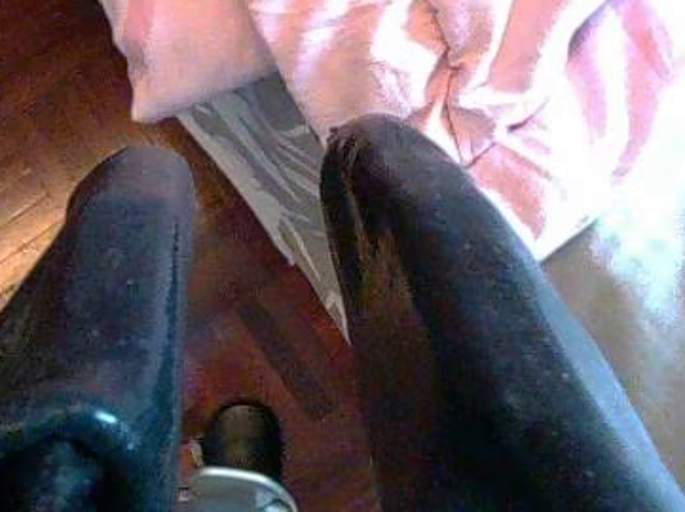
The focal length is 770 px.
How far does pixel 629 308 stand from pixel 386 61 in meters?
0.11

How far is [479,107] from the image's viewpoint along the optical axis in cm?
21.6

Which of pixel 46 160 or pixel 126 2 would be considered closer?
pixel 126 2

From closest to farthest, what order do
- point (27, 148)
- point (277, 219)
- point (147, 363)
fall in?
point (147, 363) < point (277, 219) < point (27, 148)

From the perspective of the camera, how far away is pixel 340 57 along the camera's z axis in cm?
22.0

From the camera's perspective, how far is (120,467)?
5.9 cm

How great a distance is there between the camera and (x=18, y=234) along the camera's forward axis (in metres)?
0.64

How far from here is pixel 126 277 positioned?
0.06m

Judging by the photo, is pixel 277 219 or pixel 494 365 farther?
pixel 277 219

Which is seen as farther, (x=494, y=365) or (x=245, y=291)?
(x=245, y=291)

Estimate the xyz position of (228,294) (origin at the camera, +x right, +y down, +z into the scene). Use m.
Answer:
(-0.101, 0.034, 0.662)

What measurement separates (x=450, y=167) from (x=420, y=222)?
0.041 feet

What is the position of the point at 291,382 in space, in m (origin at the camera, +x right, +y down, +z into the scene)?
(-0.047, 0.110, 0.666)

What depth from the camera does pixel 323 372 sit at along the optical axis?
0.67 meters

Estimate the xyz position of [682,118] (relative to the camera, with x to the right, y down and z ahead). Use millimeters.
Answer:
(103, -42, 250)

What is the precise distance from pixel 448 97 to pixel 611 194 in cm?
5.6

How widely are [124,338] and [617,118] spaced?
0.20 m

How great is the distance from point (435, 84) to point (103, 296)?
6.76 inches

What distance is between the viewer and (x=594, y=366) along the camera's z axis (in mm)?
64

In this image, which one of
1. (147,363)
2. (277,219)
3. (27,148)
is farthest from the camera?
(27,148)

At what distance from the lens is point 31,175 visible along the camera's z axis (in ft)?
2.11

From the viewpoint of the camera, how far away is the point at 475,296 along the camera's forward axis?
64mm
